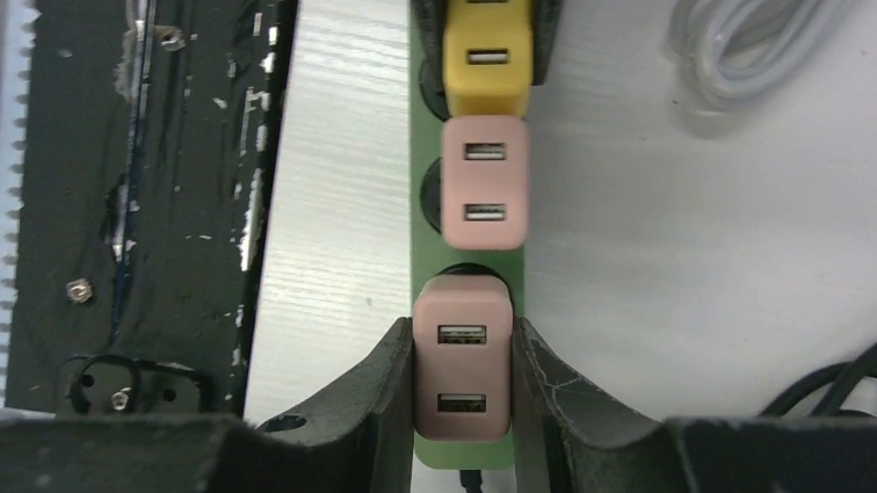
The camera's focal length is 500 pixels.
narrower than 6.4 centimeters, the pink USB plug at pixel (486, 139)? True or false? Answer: True.
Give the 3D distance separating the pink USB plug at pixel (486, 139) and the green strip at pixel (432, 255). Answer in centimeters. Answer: About 6.1 centimeters.
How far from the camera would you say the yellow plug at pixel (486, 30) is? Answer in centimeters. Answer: Looks like 14.6 centimeters.
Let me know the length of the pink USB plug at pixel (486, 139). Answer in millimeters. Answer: Maybe 39 millimeters.
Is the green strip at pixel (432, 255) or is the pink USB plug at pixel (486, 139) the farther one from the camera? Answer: Looks like the green strip.
